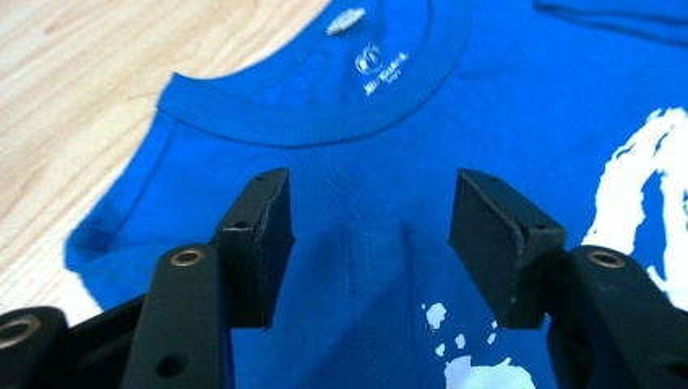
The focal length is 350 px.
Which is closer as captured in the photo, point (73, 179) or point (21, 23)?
point (73, 179)

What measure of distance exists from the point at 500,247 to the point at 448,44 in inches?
4.27

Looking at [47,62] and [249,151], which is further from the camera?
[47,62]

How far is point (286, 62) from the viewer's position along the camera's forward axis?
0.153 meters

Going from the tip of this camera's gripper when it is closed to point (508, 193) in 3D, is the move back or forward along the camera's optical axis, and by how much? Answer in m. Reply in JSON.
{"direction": "back", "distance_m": 0.030}

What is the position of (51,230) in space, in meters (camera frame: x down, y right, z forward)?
(0.014, -0.113, 0.135)

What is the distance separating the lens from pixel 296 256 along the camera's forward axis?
12.4cm

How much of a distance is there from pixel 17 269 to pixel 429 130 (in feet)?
0.540

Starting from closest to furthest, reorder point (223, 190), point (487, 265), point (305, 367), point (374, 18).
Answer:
point (487, 265) < point (305, 367) < point (223, 190) < point (374, 18)

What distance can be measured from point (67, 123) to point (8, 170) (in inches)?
1.13

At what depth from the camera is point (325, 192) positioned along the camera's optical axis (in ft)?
0.432

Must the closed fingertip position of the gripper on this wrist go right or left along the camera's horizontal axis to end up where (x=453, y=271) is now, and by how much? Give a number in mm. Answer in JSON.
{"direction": "right", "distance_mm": 28}

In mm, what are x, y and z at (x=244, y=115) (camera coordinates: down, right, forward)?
(-32, -41, 143)

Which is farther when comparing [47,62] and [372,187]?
[47,62]

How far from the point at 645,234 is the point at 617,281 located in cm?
8.4

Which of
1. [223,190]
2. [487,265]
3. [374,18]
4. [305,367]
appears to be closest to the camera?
[487,265]

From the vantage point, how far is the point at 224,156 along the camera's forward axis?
13.9 centimetres

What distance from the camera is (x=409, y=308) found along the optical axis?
11.6cm

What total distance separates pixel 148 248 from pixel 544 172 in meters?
0.141

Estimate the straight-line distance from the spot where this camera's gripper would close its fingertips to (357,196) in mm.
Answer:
19

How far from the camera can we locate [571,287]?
64mm

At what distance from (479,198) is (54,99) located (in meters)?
0.181

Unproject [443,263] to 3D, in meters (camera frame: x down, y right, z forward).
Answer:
(0.023, 0.034, 0.121)

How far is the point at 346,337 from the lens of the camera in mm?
115

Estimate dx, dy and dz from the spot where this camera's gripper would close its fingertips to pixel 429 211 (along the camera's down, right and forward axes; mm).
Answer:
(-1, 21, 14)

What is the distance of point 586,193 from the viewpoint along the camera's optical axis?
0.127m

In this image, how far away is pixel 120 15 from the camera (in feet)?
0.557
